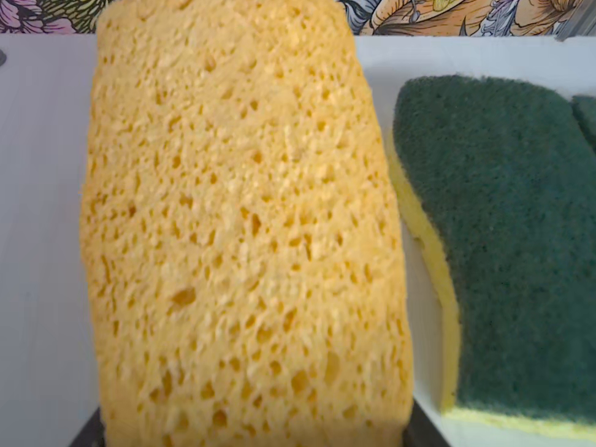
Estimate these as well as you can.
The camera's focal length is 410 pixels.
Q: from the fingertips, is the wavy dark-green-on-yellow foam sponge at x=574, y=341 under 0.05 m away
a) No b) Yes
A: a
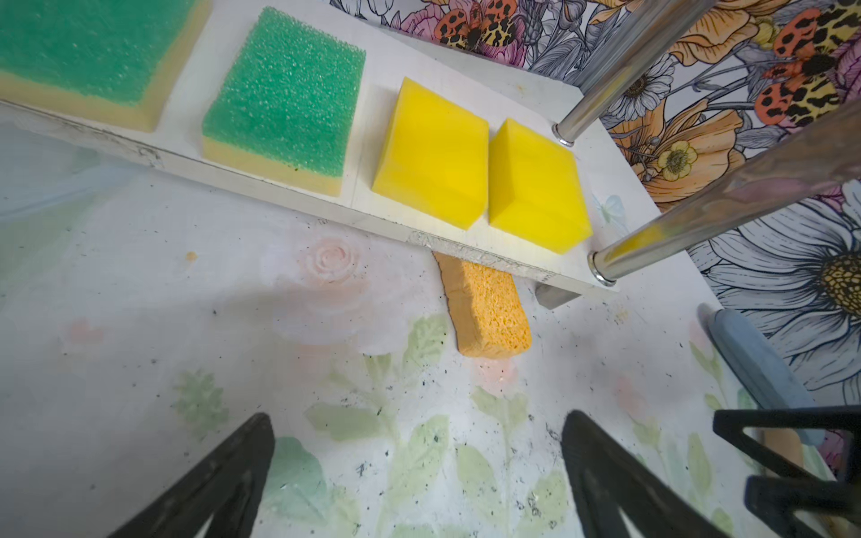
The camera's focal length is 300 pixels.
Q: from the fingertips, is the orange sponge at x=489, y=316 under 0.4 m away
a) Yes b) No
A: a
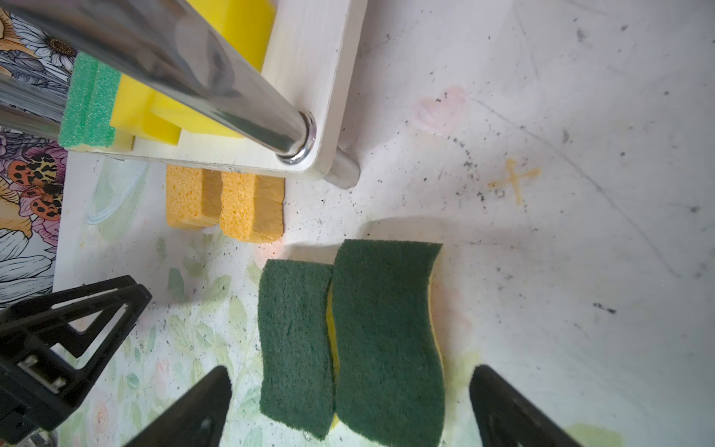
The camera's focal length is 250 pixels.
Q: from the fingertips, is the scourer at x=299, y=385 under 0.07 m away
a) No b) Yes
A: a
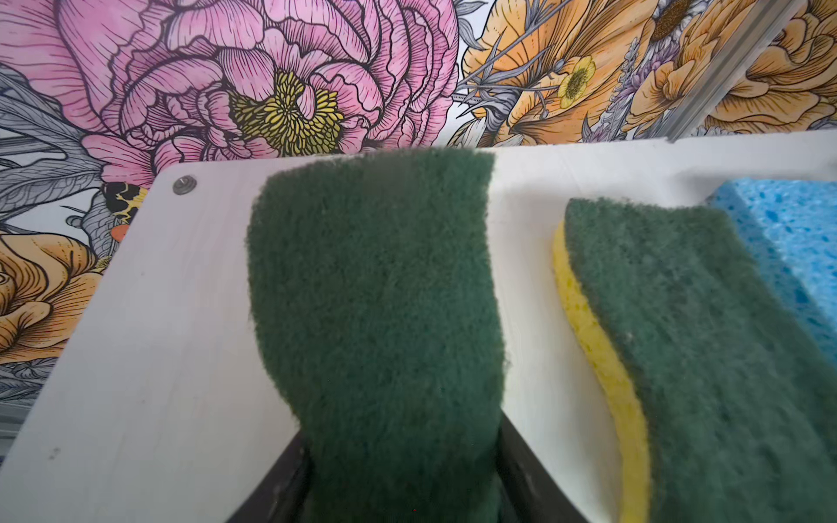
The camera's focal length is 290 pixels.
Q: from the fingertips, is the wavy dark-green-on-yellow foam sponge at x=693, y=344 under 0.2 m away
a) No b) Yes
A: b
